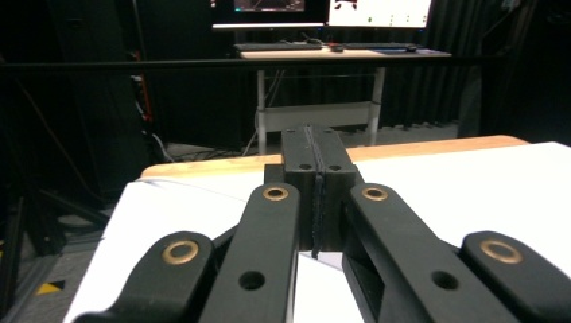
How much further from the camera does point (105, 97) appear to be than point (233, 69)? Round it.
around 21 cm
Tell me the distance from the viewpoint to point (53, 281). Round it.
around 113 cm
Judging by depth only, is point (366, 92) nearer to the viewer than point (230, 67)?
no
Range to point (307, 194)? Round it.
around 9 cm
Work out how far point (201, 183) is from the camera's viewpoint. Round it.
around 44 cm
